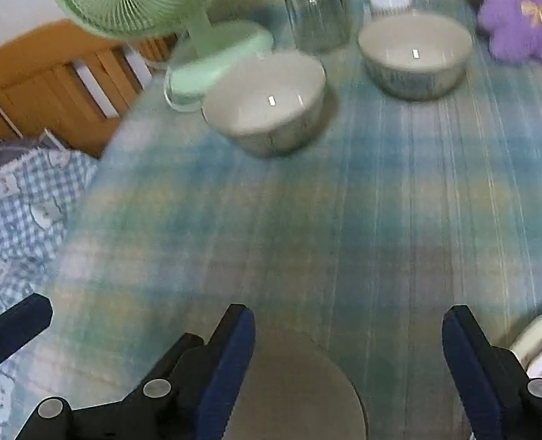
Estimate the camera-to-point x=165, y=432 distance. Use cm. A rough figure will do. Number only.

7

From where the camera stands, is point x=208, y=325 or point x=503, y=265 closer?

point x=503, y=265

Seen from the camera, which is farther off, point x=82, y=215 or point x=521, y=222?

point x=82, y=215

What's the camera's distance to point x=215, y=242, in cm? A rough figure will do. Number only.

36

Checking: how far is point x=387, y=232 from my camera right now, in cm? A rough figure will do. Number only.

32

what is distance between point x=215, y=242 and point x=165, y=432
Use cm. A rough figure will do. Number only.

29

